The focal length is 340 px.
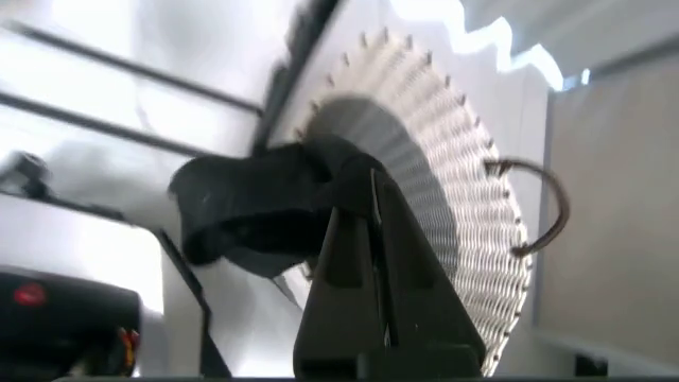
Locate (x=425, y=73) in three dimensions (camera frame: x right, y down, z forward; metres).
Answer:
(0.124, -0.161, 0.476)

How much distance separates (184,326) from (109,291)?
114 mm

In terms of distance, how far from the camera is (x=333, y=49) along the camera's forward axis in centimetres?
89.0

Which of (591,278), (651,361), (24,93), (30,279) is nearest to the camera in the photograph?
(30,279)

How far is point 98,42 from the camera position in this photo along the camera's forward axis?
713 millimetres

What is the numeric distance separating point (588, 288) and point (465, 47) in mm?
767

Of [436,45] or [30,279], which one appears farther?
[436,45]

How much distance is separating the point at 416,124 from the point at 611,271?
0.75 m

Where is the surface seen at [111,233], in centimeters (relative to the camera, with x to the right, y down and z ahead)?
(-32.0, 6.2, 49.0)

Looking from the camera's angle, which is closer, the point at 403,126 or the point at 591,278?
the point at 403,126

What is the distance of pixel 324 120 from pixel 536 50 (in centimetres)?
87.8

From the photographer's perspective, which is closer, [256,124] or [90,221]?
[90,221]

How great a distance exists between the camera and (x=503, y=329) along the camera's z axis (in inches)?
18.26

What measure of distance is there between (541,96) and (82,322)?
131.3cm

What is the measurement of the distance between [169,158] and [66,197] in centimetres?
20.2

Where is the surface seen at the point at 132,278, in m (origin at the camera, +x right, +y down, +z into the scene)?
(-0.292, 0.126, 0.492)

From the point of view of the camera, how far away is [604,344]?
2.877ft

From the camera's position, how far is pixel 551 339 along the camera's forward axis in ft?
3.24

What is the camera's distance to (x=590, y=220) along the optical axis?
97.0 centimetres

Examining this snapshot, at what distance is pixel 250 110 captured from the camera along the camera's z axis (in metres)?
0.80

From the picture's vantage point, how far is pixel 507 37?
106.2 centimetres

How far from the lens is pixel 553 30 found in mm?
982

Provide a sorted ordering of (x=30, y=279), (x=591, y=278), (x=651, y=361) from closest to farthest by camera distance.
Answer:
(x=30, y=279)
(x=651, y=361)
(x=591, y=278)
